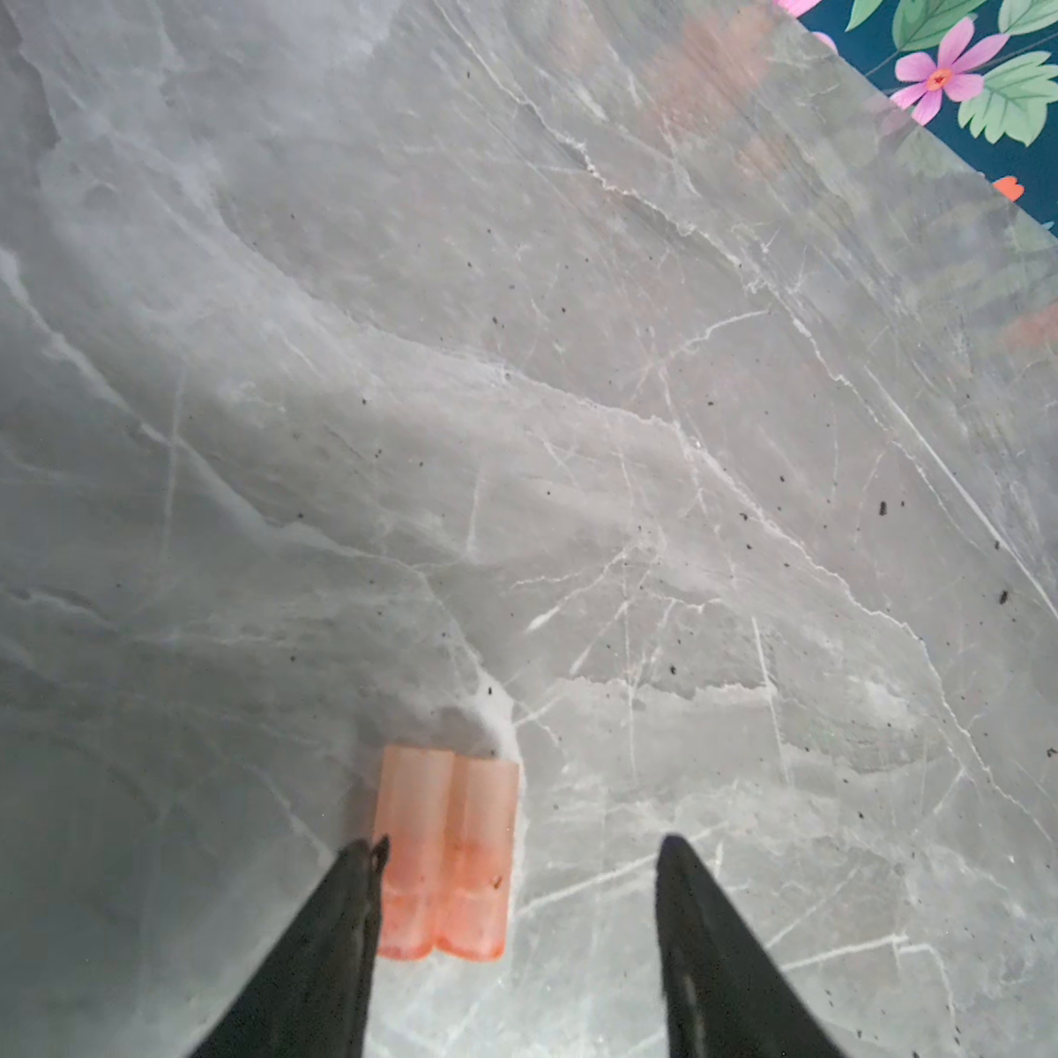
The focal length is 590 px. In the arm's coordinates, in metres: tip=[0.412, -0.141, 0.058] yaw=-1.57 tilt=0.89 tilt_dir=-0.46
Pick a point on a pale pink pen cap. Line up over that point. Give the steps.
Pale pink pen cap: at (488, 780)
Spot straight below the gripper: (440, 847)
Offset right in the image ≈ 0.011 m
Offset up in the image ≈ 0.012 m
Image right, in the arm's axes = (cos(yaw), sin(yaw)) = (cos(-1.57), sin(-1.57)) = (0.001, -1.000)
Image up, in the arm's axes = (-sin(yaw), cos(yaw)) = (1.000, 0.001)
Move = offset right × image right + offset up × image up = 0.011 × (0.001, -1.000) + 0.012 × (1.000, 0.001) = (0.012, -0.011) m
New position = tip + move = (0.412, -0.141) + (0.012, -0.011) = (0.424, -0.152) m
Distance to move = √(0.012² + (-0.011)²) = 0.016 m
Lined up to begin with (within 0.02 m)? 0.016 < 0.02, so yes
